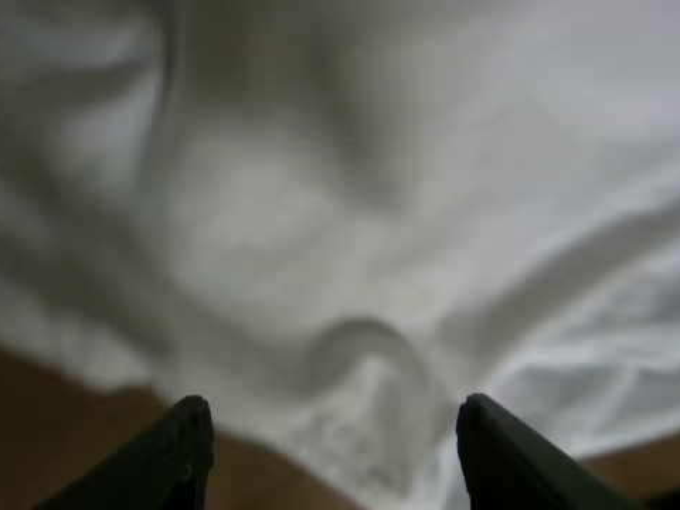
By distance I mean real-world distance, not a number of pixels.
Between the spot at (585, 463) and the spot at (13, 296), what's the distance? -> 0.267 metres.
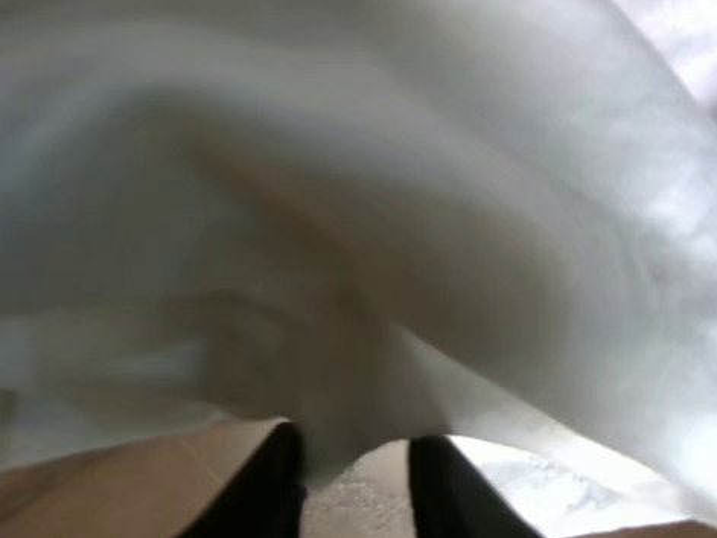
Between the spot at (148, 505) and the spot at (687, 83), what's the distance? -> 0.134 metres.
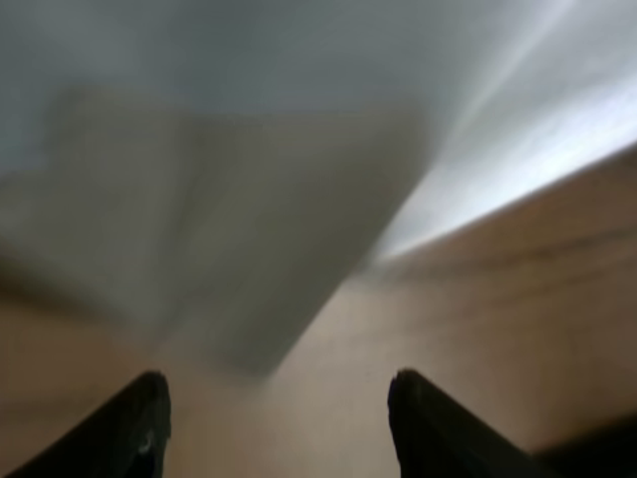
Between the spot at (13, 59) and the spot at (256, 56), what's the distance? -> 0.038 metres.
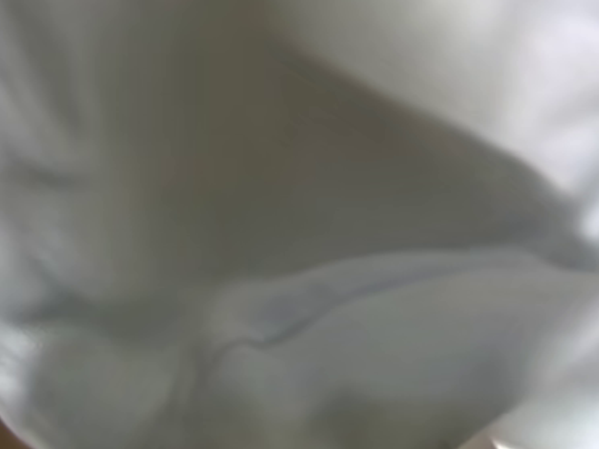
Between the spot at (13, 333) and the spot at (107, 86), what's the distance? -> 0.084 metres.
